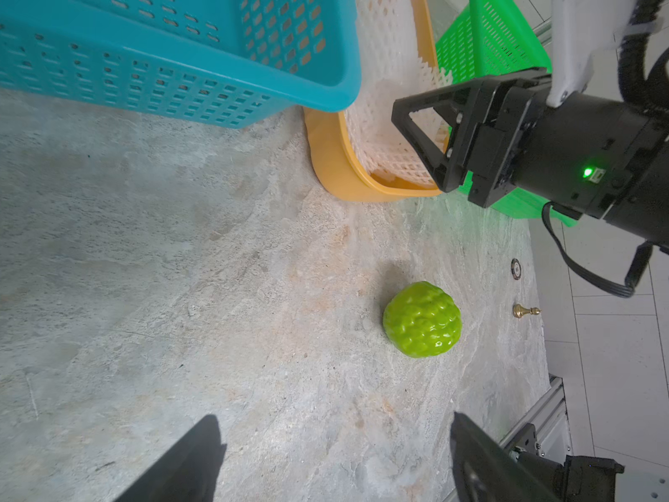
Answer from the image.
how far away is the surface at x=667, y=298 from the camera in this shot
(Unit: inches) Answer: about 19.8 inches
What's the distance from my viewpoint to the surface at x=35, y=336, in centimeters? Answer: about 15.1 centimeters
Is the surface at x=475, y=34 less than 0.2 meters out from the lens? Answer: nope
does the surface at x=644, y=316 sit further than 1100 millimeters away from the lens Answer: nope
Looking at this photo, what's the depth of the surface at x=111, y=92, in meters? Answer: about 0.164 meters
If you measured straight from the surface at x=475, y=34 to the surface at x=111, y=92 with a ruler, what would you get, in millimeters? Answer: about 357 millimeters
